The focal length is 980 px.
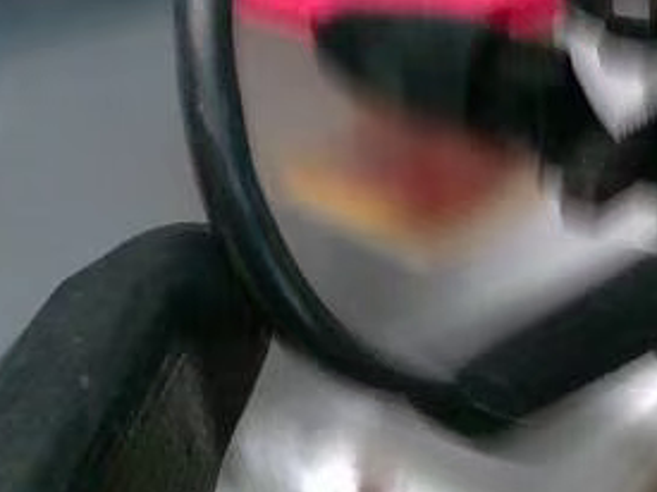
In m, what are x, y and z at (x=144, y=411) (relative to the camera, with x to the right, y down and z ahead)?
(-0.012, 0.011, 0.072)

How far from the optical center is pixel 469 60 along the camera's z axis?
0.582ft

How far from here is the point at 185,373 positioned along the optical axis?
8.0 cm

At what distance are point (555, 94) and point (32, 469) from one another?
0.127 meters

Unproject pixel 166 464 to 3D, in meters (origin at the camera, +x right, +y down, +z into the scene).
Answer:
(-0.012, 0.016, 0.077)

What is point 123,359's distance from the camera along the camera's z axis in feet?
0.237

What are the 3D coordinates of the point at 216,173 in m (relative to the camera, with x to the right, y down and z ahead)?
(-0.011, -0.007, 0.098)

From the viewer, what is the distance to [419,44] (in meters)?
0.184

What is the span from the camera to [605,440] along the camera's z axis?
35.8 centimetres

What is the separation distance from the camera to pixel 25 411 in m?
0.068

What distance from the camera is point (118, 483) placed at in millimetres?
70

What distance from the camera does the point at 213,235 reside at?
0.090 meters

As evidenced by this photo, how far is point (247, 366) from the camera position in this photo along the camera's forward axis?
9.4 centimetres
